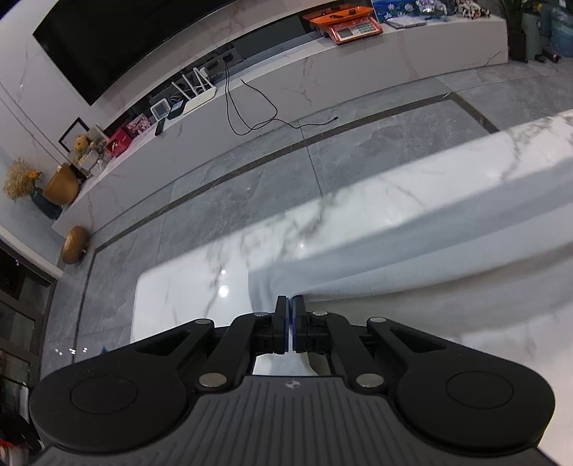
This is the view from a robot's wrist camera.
### Which sits further from the lens, point (149, 188) or point (183, 245)?
point (149, 188)

### Guess how far point (255, 104) is from the lens. [cm]
114.9 cm

### Is point (307, 169) farther from the camera than point (207, 161), or is it the other way around?
point (207, 161)

### Estimate the distance from the camera to point (98, 102). [cm]
113.0 cm

